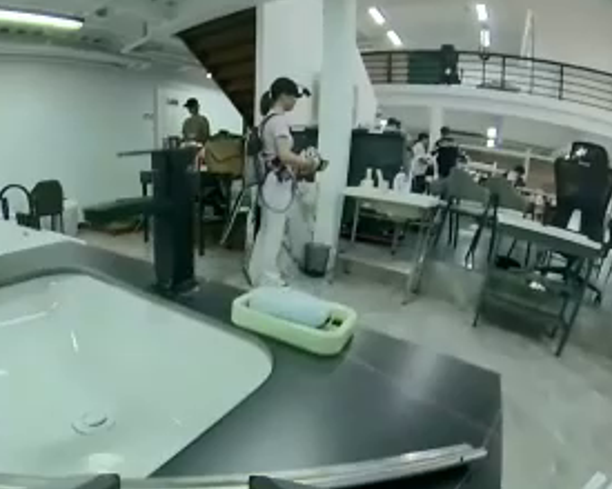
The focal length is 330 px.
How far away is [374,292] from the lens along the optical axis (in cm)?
290.3

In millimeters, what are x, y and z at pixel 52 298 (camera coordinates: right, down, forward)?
(-347, 64, 375)

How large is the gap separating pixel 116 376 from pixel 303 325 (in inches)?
7.35

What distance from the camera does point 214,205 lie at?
3945 mm

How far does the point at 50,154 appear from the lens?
12.973ft

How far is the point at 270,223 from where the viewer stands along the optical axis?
2.464m

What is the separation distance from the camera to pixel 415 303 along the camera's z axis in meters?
2.771

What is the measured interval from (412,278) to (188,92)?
494.9cm

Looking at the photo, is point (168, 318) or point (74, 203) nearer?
point (168, 318)

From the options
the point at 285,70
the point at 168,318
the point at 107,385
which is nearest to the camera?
the point at 107,385

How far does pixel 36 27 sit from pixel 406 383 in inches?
216.70

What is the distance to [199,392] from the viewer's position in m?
0.241

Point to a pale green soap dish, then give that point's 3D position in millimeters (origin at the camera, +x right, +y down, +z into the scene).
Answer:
(292,316), at (-12, 73, 347)

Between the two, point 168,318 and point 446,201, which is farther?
point 446,201

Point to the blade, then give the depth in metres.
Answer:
(366, 470), 0.180 metres

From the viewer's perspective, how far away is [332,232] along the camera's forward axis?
3213 mm

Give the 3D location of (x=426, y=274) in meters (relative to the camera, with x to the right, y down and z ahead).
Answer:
(1.043, 0.234, 3.041)

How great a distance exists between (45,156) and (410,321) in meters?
4.960

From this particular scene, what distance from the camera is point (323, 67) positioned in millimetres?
3089
